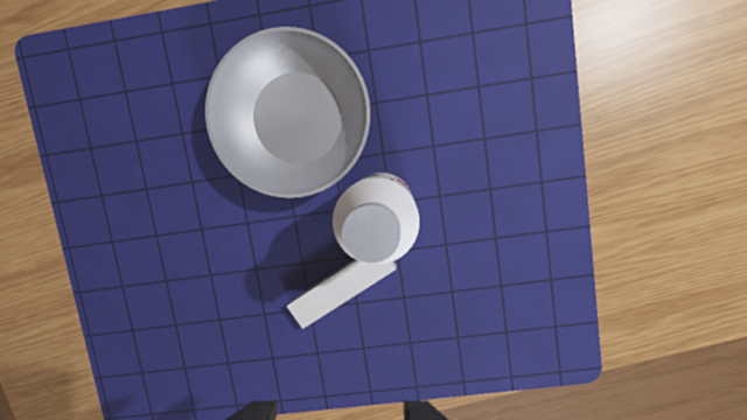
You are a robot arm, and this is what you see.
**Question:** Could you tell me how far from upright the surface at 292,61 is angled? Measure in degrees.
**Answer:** 52°

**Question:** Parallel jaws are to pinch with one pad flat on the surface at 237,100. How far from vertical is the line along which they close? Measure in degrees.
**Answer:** 43°

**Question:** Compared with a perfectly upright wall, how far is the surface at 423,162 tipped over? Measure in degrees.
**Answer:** 90°

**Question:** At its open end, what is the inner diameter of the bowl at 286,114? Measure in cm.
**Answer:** 12cm

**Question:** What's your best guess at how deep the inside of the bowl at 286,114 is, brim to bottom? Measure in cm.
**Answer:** 3cm

